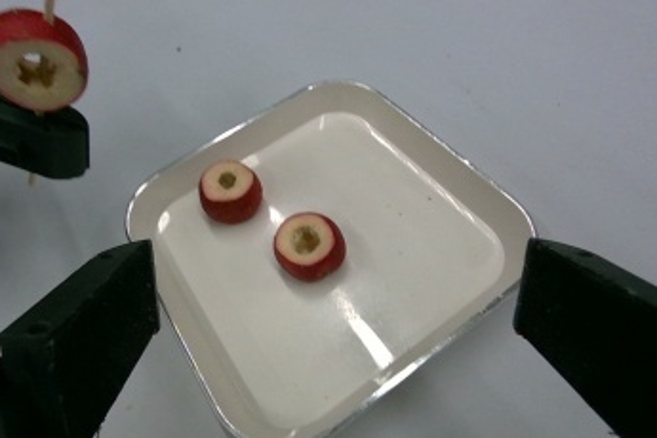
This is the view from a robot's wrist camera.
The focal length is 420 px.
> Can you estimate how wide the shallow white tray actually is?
The estimated width of the shallow white tray is 150 mm.
